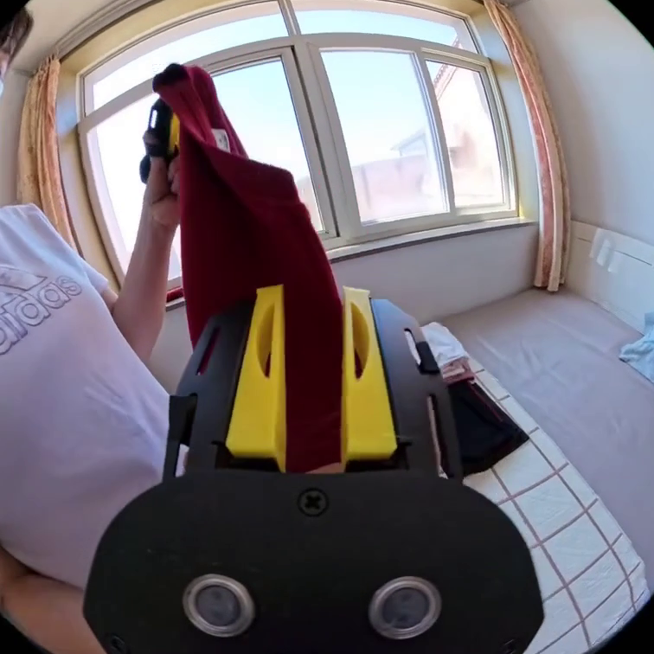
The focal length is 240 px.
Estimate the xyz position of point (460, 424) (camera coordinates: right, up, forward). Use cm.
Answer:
(48.8, -35.4, 76.4)

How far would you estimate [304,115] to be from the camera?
98.3cm

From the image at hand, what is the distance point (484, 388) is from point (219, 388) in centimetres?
109.0

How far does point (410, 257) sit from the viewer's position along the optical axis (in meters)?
1.181

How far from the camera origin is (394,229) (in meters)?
1.256

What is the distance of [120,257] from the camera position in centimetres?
106.3

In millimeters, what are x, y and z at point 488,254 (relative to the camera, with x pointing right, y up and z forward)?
(990, 432, 1246)

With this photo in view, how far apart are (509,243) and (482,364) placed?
87.4 centimetres

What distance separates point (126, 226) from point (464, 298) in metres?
2.077

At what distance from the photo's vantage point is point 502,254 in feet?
4.146

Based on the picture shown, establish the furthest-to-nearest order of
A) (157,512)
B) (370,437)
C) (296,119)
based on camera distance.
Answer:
(296,119), (370,437), (157,512)

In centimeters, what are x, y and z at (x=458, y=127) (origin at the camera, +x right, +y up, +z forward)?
(87.4, 128.7, 111.2)

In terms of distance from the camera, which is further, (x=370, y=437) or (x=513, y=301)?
(x=513, y=301)

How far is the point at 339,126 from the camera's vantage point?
102.8 centimetres

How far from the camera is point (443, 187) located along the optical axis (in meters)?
1.242

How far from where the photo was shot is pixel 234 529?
38mm

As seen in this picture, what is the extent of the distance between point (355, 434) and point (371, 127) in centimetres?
154.9

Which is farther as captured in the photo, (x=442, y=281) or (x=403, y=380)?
(x=442, y=281)

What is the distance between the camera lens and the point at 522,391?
79.7 centimetres

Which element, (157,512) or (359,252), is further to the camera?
(359,252)

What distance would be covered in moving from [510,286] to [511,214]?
529mm

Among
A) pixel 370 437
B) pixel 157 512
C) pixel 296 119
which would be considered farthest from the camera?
pixel 296 119

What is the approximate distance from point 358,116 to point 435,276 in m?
1.008
